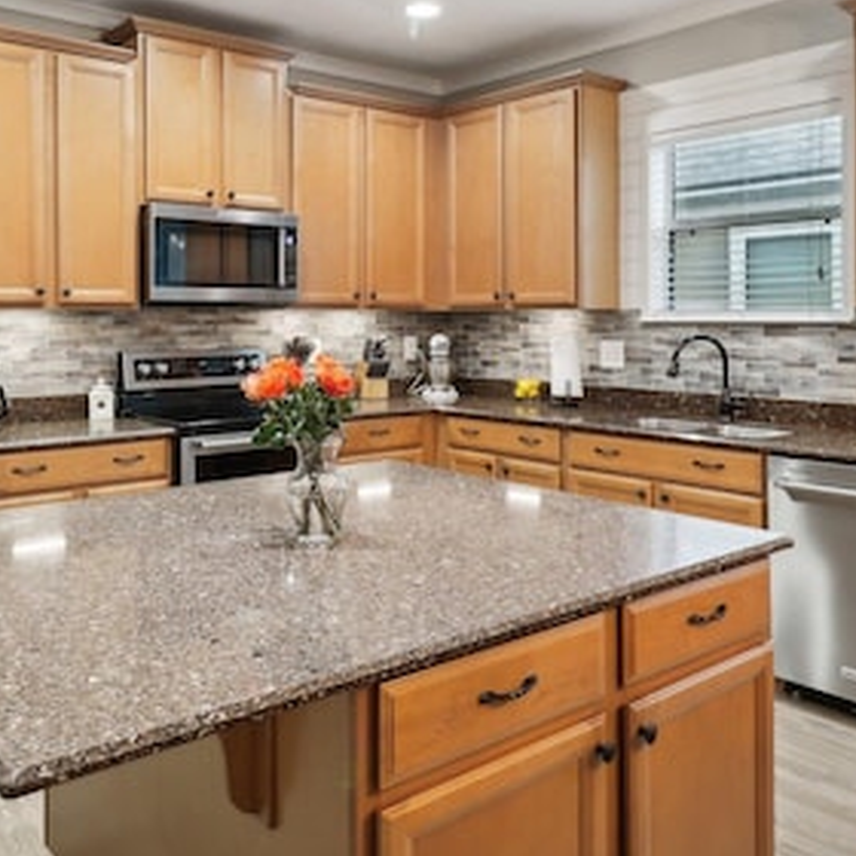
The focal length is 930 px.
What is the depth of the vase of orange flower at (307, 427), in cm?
183.4
